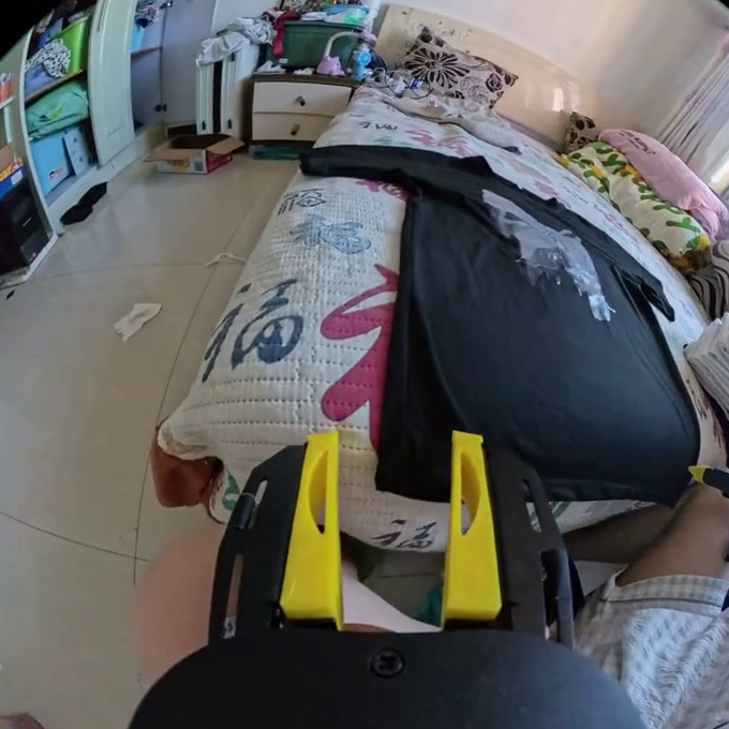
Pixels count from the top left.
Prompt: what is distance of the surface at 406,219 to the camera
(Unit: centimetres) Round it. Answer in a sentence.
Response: The surface at 406,219 has a depth from the camera of 36 centimetres.

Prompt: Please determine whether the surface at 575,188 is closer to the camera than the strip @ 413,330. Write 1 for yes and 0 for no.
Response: 0

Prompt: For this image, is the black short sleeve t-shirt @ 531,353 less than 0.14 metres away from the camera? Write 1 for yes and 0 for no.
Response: 0

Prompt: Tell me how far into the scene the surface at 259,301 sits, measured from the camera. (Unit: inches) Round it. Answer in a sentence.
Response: Looking through the camera, the surface at 259,301 is about 10 inches away.

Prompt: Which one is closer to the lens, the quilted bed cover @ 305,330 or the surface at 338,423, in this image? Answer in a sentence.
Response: Out of the quilted bed cover @ 305,330 and the surface at 338,423, closest to the camera is the surface at 338,423.

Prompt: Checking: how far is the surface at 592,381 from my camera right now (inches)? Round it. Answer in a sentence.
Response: From the lens, the surface at 592,381 is about 11 inches away.

